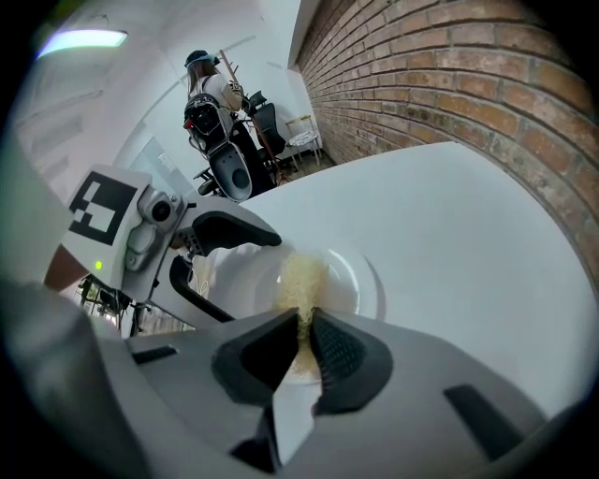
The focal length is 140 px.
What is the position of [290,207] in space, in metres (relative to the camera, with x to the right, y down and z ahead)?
(-0.023, -0.050, 0.229)

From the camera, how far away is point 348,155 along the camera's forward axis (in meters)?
1.153

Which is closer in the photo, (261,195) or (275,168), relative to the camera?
(261,195)

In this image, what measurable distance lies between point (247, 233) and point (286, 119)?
2419mm

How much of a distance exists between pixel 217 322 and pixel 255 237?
94mm

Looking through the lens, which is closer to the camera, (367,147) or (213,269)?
(213,269)

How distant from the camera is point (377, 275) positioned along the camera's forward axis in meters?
0.125

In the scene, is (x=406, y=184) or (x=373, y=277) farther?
(x=406, y=184)

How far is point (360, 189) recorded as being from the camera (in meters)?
0.204

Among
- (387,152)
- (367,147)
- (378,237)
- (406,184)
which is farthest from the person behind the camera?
(367,147)

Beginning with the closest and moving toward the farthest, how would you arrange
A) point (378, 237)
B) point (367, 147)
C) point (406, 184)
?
1. point (378, 237)
2. point (406, 184)
3. point (367, 147)

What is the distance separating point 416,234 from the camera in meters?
0.135

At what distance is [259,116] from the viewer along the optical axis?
4.915 ft

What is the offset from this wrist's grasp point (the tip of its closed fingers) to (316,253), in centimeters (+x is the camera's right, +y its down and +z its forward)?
(2.1, -3.5, 5.1)

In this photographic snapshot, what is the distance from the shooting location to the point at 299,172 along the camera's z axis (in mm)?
2033

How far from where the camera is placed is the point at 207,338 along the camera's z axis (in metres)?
0.049

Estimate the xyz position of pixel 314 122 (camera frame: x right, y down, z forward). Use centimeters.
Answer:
(14.2, -174.3, 178.4)

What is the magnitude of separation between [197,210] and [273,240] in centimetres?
8.9

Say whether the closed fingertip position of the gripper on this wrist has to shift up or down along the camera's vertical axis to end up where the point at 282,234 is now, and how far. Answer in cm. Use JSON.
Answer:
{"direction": "up", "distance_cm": 5.7}

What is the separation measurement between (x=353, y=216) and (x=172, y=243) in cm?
21.1

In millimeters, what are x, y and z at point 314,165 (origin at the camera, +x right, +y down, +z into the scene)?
(145, -1115, 2035)

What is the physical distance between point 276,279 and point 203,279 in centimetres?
14.2

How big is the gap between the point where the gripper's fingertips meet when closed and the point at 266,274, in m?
0.066

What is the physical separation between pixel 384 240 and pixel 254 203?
24.5 centimetres

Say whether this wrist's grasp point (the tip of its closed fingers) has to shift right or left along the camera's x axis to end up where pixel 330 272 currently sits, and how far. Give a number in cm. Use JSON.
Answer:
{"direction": "right", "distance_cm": 3.3}

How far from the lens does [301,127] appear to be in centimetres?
181.5

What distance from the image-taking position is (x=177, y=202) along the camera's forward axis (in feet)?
0.348
